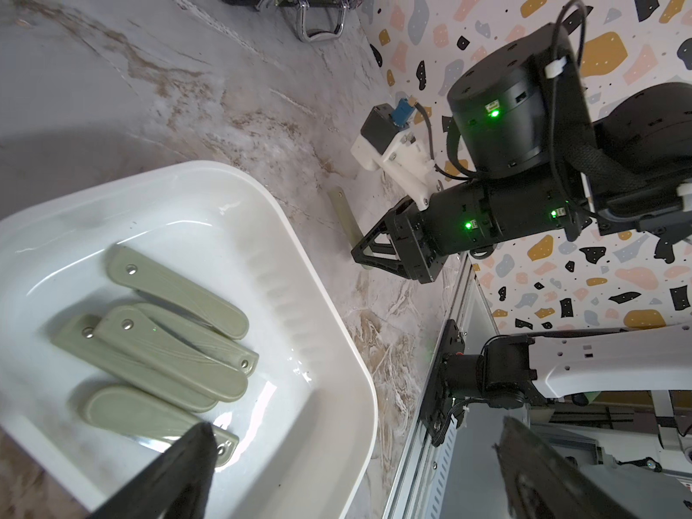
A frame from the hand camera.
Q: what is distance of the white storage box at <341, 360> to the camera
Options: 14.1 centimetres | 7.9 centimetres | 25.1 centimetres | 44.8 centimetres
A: 25.1 centimetres
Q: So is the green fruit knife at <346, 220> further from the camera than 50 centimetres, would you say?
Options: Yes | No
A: No
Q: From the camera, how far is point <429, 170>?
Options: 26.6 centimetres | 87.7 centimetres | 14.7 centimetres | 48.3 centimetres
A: 26.6 centimetres
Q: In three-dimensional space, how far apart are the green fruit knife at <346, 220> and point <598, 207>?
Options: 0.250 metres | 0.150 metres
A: 0.250 metres
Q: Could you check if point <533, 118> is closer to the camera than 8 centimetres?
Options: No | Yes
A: No
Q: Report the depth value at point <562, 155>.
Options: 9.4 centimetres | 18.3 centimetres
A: 18.3 centimetres
